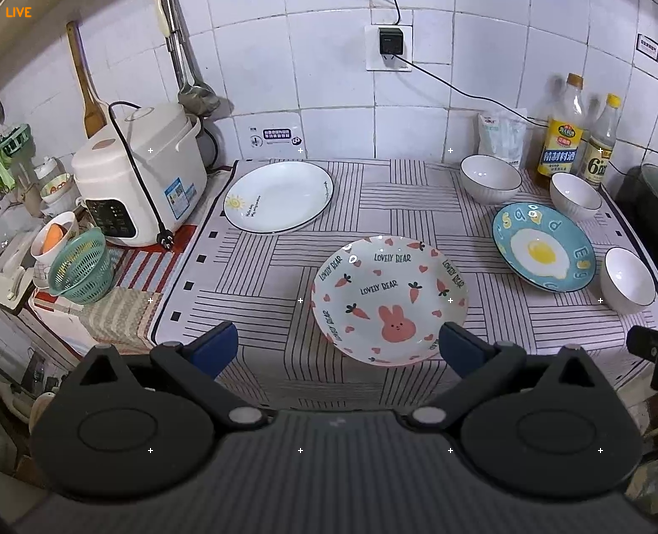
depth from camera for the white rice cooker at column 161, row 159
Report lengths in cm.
44cm
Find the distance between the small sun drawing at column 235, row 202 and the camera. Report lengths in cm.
55cm
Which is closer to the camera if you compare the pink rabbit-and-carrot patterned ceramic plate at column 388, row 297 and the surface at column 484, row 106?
the pink rabbit-and-carrot patterned ceramic plate at column 388, row 297
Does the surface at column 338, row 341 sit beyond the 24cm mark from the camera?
yes
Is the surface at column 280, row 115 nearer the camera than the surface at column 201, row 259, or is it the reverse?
the surface at column 201, row 259
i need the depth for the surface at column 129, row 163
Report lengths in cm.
38cm
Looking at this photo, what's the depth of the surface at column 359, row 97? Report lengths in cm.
55cm
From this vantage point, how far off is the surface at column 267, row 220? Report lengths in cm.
53cm
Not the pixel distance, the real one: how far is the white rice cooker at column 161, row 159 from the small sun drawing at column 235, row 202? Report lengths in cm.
16cm
